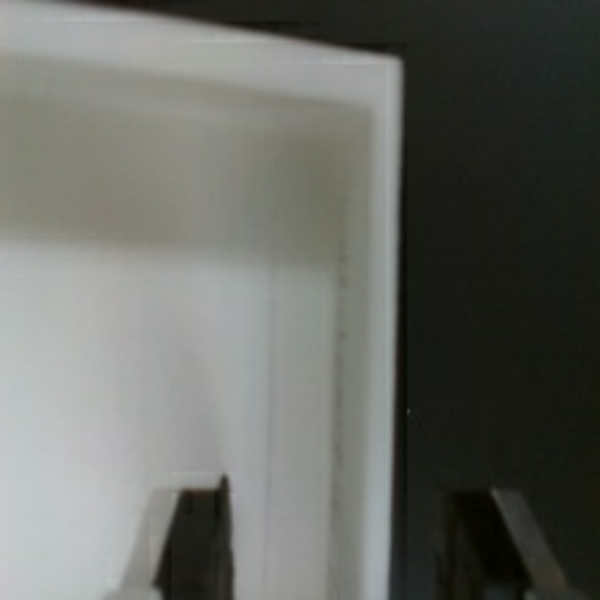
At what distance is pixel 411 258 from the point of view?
0.190 meters

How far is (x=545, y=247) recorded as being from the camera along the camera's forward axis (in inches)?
7.86

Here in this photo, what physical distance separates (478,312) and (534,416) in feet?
0.135

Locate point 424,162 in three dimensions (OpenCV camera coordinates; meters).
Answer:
(0.054, -0.034, 0.189)

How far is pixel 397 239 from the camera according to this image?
0.189 metres

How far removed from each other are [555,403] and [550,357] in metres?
0.013

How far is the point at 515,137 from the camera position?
0.195m

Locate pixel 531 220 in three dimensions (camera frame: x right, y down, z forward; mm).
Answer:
(106, -20, 198)

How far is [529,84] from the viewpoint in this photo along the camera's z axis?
19.5 cm

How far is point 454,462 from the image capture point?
0.199 meters

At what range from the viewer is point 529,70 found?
0.194m

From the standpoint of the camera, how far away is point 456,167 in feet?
0.628

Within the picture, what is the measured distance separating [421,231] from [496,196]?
3.7cm

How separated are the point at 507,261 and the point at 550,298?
0.080 ft

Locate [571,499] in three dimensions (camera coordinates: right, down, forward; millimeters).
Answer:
(131, 56, 207)

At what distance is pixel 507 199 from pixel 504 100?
0.025m

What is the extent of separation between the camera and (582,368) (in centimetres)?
20.5

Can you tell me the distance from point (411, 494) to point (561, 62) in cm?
13.2
